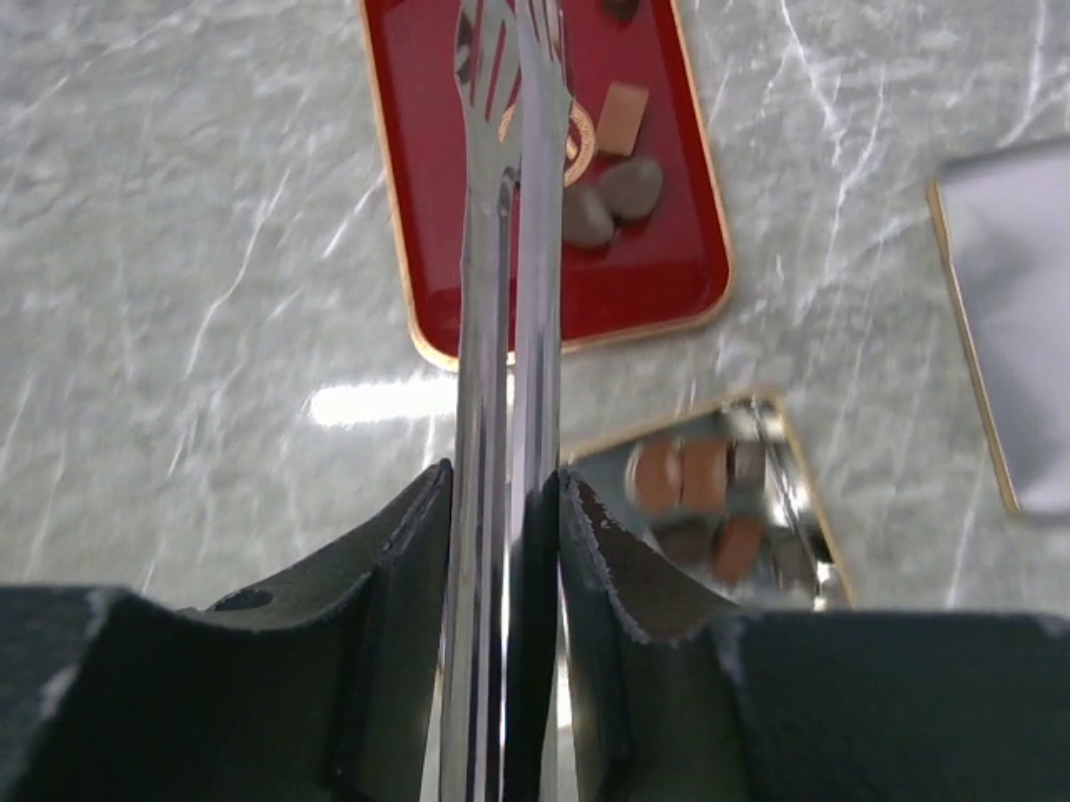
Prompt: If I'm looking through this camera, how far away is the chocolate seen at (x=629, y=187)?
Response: Close to 33.4 cm.

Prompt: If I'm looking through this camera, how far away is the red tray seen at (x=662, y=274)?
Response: Close to 35.0 cm.

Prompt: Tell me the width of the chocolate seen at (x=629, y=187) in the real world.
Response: About 3.2 cm across.

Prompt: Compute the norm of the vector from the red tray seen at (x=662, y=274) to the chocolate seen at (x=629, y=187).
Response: approx 4.9 cm

